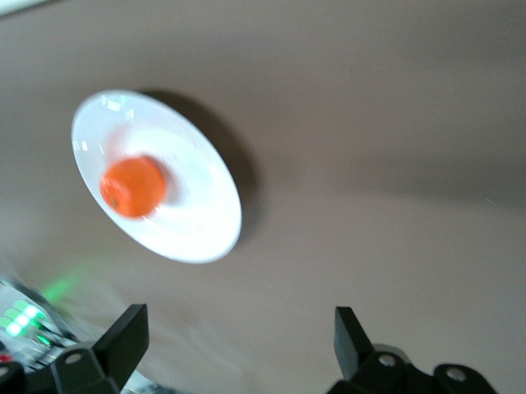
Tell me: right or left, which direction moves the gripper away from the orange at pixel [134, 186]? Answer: Right
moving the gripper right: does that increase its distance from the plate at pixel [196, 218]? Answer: Yes
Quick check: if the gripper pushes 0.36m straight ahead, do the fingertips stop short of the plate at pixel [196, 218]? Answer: No
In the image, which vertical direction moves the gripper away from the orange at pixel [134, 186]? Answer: Down
